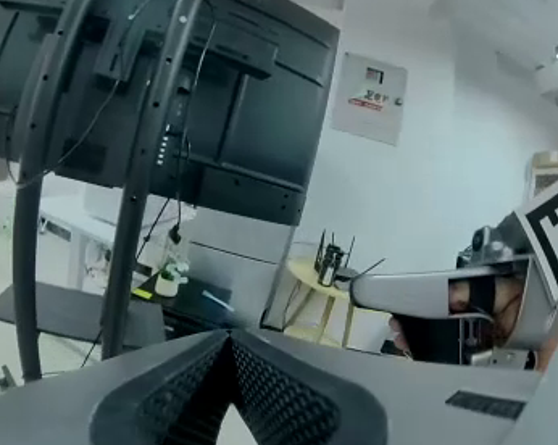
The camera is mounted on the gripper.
Q1. Tell me which of the stand posts near (134, 168) and the spot at (337, 107) sits nearer to the lens.
[a] the spot at (337, 107) [b] the stand posts near (134, 168)
A1. b

Q2. Tell me which of the spot at (110, 311) and the spot at (276, 294) sits nearer to the lens.
[a] the spot at (110, 311) [b] the spot at (276, 294)
A2. a

Q3. Tell me which of the spot at (341, 55) and the spot at (295, 266) sits nearer to the lens.
[a] the spot at (295, 266) [b] the spot at (341, 55)
A3. a

